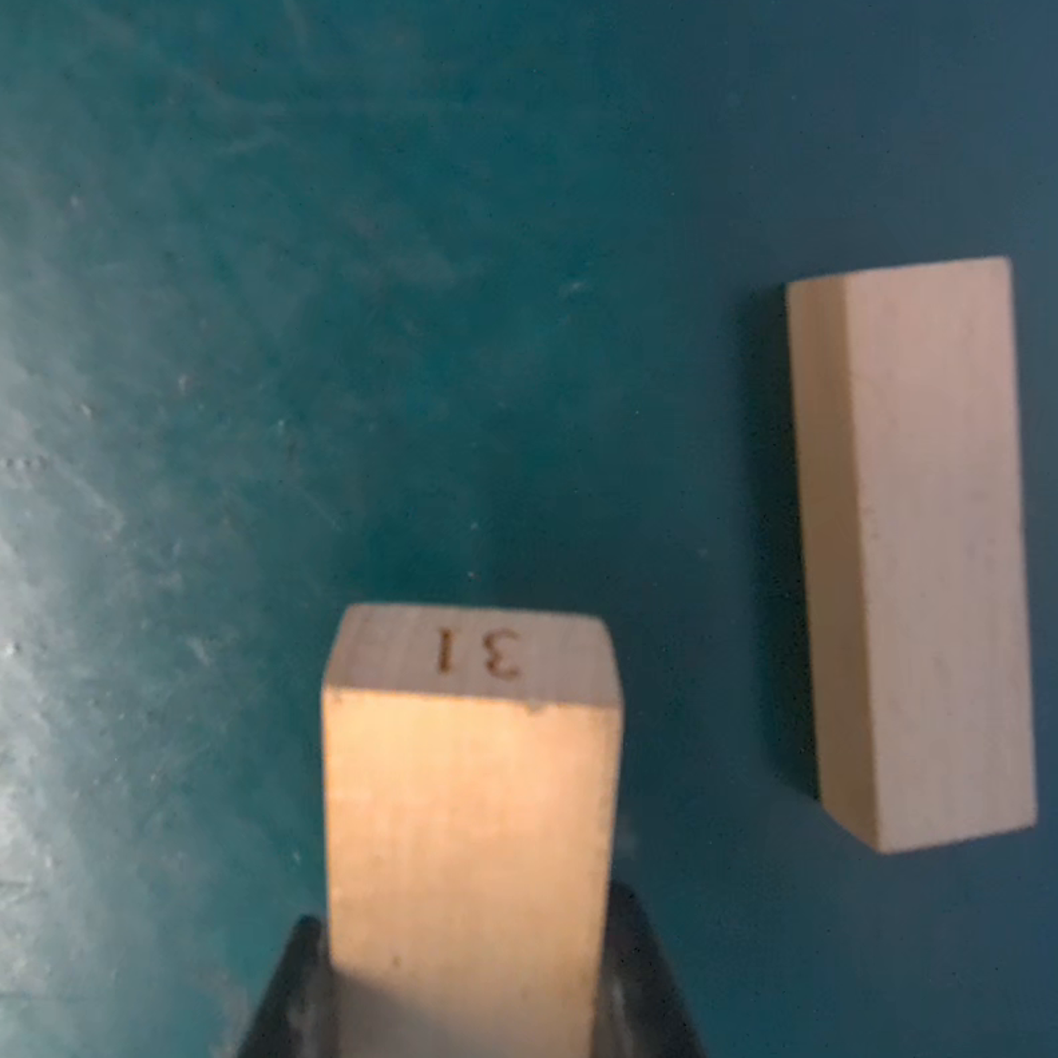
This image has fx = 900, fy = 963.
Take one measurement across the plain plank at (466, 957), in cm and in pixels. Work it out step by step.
Real span: about 2.5 cm
Edge pixels: (332, 957), (599, 957)
Apparent span = 599 - 332 = 267 px
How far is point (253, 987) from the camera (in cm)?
12.9
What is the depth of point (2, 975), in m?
0.125
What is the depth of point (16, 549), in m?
0.122
